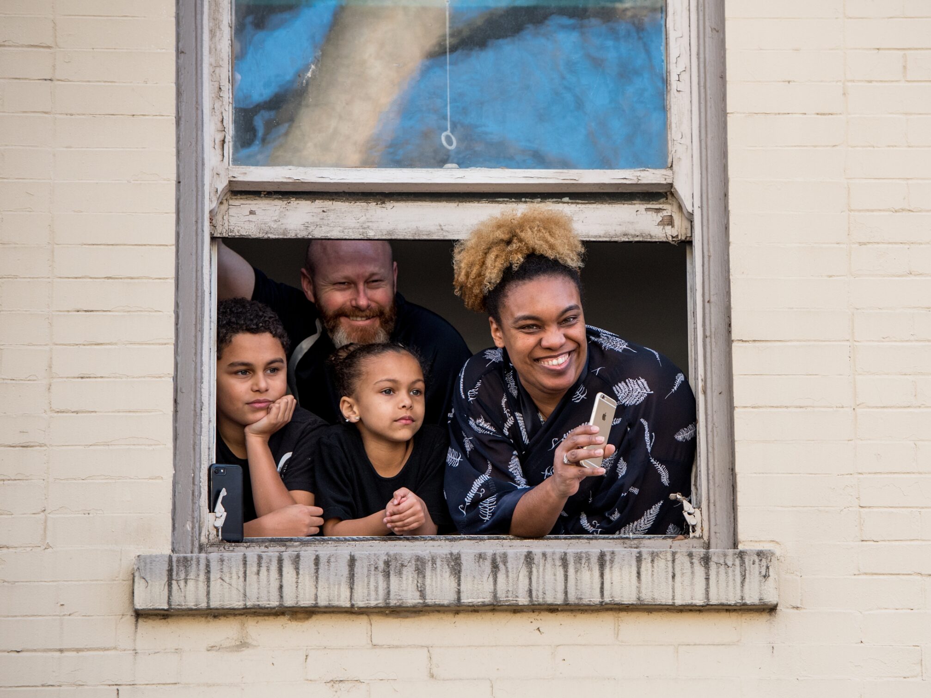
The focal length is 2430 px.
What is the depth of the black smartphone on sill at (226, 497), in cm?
736.3
